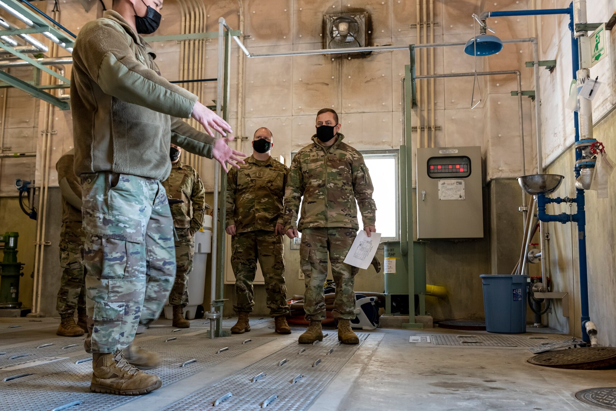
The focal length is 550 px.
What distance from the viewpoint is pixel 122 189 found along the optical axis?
2210 mm

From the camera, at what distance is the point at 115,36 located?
2182 mm

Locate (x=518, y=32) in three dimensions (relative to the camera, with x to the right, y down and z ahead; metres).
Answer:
(2.30, -1.90, 5.90)

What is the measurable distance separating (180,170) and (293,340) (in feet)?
6.87

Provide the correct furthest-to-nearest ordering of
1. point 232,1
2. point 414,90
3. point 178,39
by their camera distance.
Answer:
1. point 232,1
2. point 414,90
3. point 178,39

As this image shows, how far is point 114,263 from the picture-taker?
2.17 meters

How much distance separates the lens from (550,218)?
154 inches

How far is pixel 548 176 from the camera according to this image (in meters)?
3.91

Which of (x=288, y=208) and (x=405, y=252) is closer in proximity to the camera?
(x=288, y=208)

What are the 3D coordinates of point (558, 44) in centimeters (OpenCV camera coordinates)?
(220, -141, 472)

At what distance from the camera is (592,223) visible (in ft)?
12.7

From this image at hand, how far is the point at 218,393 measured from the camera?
7.16 ft

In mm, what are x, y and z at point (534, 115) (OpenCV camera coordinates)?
(2399, -953, 5721)

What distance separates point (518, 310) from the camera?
4757 mm

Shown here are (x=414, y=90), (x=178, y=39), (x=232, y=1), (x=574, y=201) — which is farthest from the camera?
(x=232, y=1)

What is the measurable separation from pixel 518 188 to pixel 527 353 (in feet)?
8.87

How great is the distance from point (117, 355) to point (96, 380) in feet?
0.38

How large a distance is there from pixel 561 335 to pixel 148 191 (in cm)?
371

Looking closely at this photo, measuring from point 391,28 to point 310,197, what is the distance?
11.6ft

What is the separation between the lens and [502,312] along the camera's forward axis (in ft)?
15.7

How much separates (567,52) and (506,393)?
3.27 meters

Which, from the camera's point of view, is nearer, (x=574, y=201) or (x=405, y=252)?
(x=574, y=201)

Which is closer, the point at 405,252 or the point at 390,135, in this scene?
the point at 405,252
